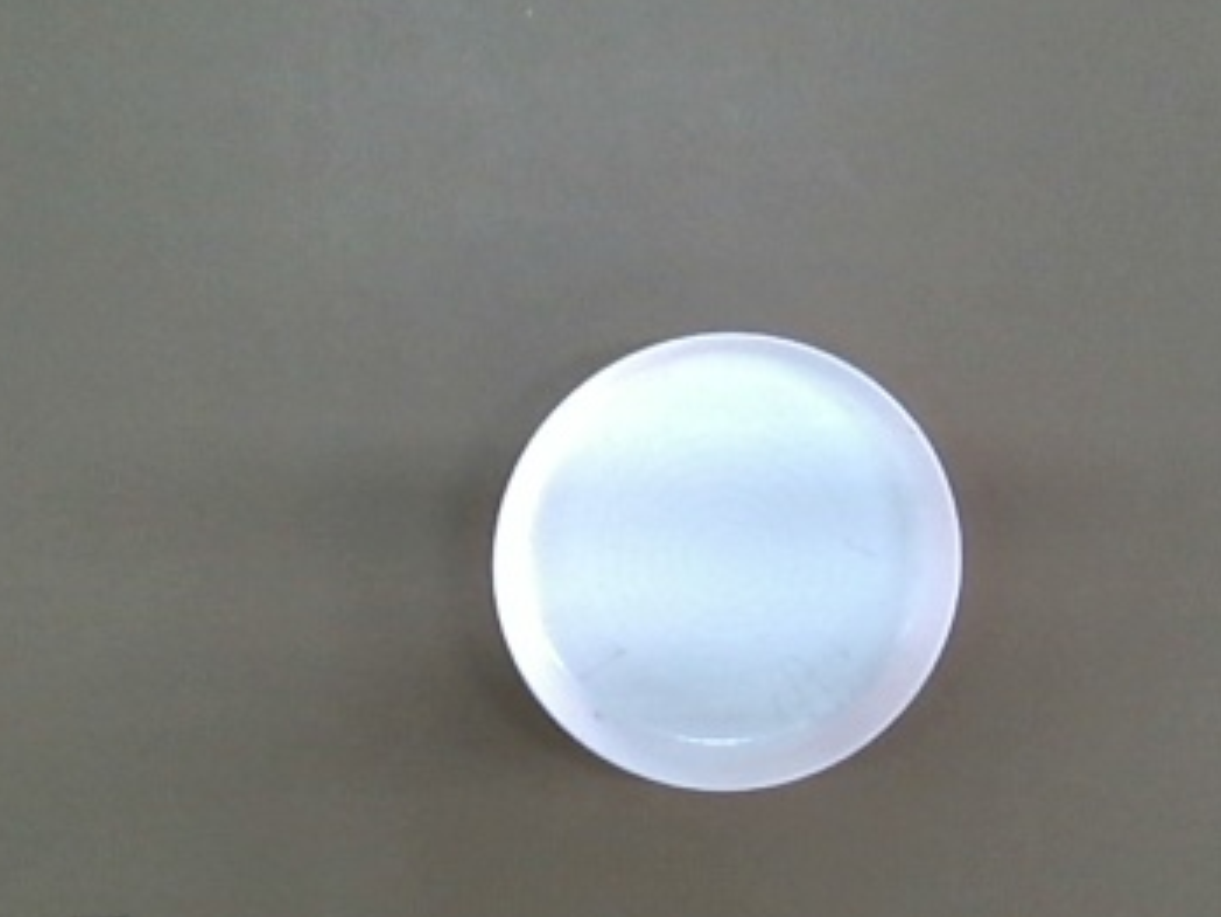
Measured from the camera, the plate is 545 millimetres away.
Width-wise, the plate comes in at 184 millimetres.
